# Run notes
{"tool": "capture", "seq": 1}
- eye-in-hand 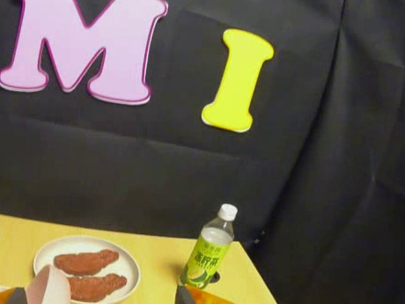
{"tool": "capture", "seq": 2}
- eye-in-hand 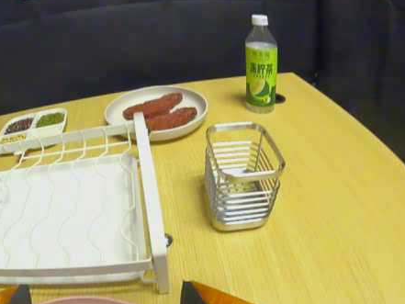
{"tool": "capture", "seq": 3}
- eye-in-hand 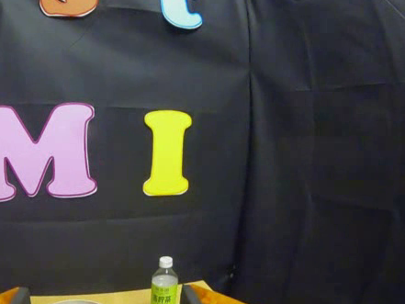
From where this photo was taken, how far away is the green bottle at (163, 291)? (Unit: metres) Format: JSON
{"answer_m": 0.572}
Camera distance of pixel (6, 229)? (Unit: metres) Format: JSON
{"answer_m": 0.668}
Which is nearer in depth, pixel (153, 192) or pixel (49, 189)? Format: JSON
{"answer": "pixel (49, 189)"}
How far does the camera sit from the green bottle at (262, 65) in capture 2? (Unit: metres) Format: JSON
{"answer_m": 0.515}
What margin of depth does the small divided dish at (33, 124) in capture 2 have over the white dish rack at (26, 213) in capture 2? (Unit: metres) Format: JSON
{"answer_m": 0.199}
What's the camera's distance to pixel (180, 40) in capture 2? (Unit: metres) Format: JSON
{"answer_m": 0.741}
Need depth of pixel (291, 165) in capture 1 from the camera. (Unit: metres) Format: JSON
{"answer_m": 0.937}
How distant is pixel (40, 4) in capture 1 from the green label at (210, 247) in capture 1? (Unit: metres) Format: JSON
{"answer_m": 0.634}
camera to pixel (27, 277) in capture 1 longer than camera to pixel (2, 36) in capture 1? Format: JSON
{"answer": false}
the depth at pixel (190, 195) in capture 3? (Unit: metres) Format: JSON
{"answer_m": 0.966}
